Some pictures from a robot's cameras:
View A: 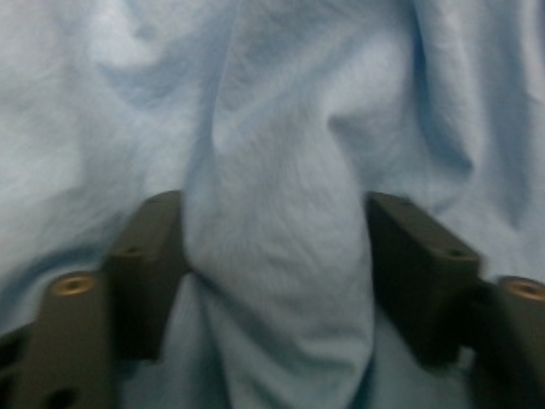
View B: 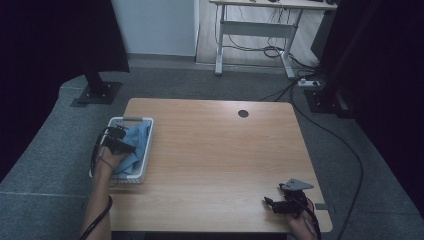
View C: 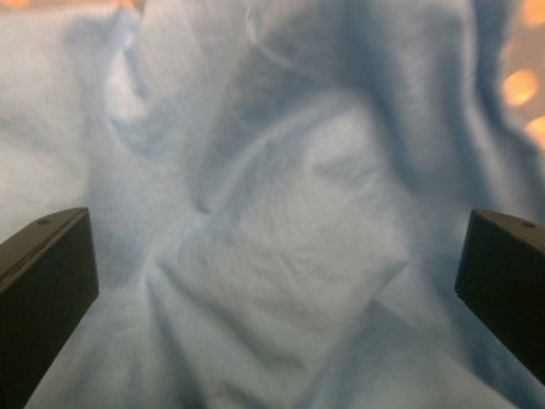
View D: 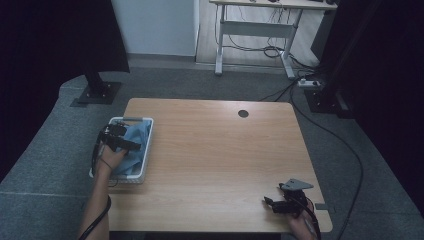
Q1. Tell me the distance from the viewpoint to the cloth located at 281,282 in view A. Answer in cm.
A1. The cloth located at 281,282 in view A sits about 8.4 centimeters away.

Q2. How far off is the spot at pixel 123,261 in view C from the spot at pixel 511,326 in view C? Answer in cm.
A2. ~10.5 centimeters

